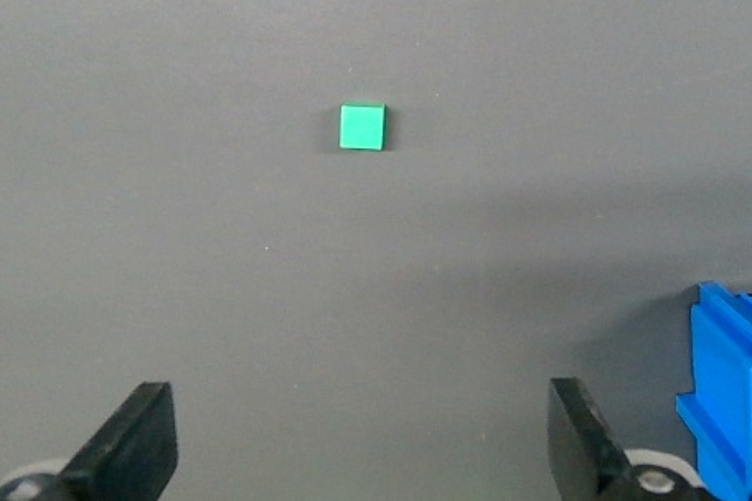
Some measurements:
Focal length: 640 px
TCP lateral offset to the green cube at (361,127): 1 inch left
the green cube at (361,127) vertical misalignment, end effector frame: 3 inches up
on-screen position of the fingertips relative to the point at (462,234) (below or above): below
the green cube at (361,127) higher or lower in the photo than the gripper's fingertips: higher
